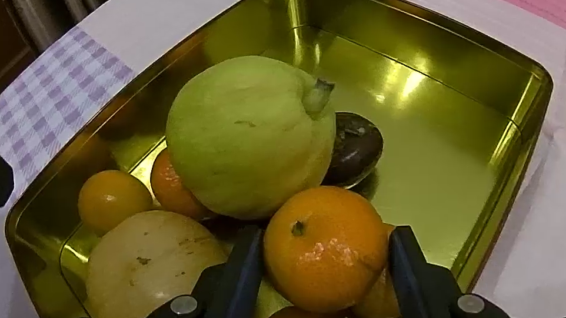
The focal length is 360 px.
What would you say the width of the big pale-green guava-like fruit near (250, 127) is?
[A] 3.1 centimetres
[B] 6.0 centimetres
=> B
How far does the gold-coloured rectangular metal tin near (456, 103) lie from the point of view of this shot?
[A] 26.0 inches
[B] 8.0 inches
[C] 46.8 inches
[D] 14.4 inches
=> B
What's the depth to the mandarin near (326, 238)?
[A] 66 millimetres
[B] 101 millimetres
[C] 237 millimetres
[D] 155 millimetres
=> B
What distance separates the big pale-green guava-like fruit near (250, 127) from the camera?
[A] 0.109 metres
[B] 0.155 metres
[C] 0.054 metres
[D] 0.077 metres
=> A
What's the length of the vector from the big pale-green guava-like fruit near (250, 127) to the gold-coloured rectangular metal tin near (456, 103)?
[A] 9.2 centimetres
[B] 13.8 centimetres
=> B
